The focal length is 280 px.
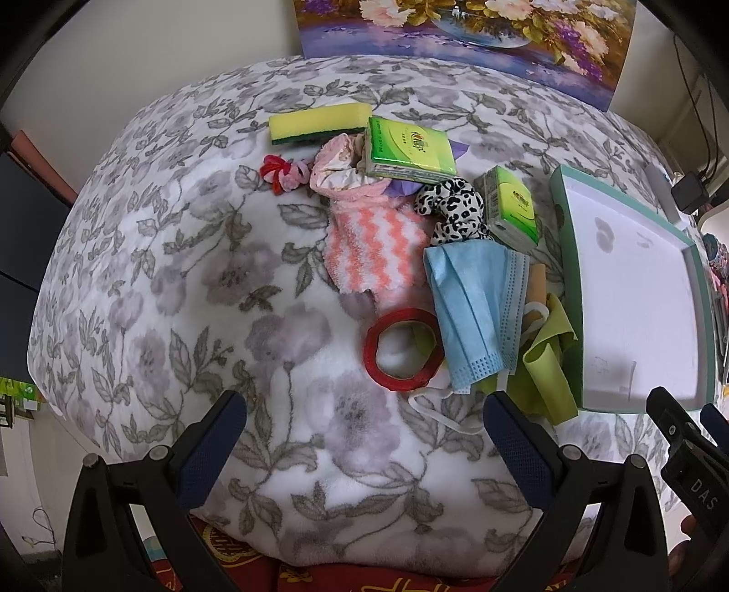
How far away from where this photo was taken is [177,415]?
191 millimetres

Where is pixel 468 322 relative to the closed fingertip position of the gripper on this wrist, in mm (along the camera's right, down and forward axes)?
(58, -30, 15)

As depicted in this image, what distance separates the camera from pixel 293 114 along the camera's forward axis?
0.651ft

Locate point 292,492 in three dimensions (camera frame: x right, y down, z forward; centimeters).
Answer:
(-5.1, 13.0, 16.9)

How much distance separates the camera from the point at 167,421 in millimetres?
189

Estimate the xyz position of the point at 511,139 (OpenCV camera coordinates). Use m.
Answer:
(0.171, -0.201, 0.245)

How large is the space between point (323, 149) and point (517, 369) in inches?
8.18

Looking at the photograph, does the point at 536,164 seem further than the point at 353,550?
Yes

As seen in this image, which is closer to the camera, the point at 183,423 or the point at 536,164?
the point at 183,423

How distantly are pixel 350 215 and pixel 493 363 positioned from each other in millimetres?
138

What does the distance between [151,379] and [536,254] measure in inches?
14.39

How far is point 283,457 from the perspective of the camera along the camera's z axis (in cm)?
17.6

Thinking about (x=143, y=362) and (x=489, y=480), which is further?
(x=143, y=362)

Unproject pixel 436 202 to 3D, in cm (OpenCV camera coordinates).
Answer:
(5.1, -7.7, 18.0)

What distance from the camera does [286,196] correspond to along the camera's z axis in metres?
0.239

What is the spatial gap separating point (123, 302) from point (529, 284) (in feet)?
1.246

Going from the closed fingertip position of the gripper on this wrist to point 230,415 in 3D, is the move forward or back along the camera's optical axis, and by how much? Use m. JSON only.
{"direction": "back", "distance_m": 0.040}

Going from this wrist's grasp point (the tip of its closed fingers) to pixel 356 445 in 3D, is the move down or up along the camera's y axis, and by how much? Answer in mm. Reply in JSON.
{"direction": "down", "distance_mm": 55}

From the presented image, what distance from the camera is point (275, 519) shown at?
0.162 meters

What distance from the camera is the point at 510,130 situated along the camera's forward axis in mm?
250

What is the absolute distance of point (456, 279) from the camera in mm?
156

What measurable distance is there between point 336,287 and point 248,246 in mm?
92

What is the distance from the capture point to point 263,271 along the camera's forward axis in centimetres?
21.9

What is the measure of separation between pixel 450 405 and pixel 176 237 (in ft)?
0.989

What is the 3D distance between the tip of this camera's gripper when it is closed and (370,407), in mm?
61

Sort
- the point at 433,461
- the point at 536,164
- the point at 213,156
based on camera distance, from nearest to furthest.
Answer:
the point at 433,461 → the point at 536,164 → the point at 213,156

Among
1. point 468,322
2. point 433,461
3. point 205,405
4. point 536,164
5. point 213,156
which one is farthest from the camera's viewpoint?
point 213,156
